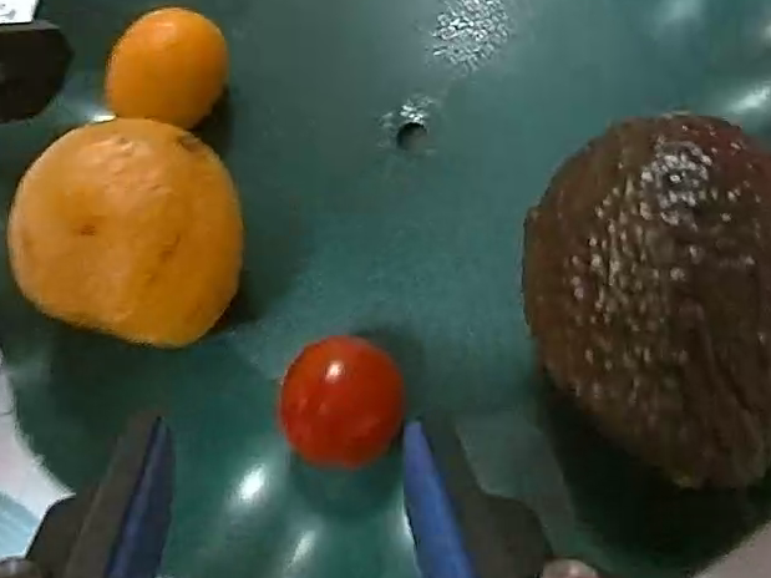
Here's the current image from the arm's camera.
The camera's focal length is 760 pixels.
<question>From a fixed spot the same distance from both, which of the larger orange at pixel (128, 218) or the red tomato at pixel (343, 388) would need less zoom to fill the frame?</question>
<answer>the larger orange</answer>
<question>Is this statement false or true: the small orange fruit at pixel (170, 61) is not to the right of the red tomato at pixel (343, 388)?</question>
<answer>true</answer>
<question>Scanning sideways across the image, starting from which edge, right or left, would the larger orange at pixel (128, 218) turn up sooner?</question>
<answer>left</answer>
<question>If the photo were cut along a vertical line running between the larger orange at pixel (128, 218) and the red tomato at pixel (343, 388), which piece would hold the larger orange at pixel (128, 218), the left or right one?</question>
<answer>left</answer>
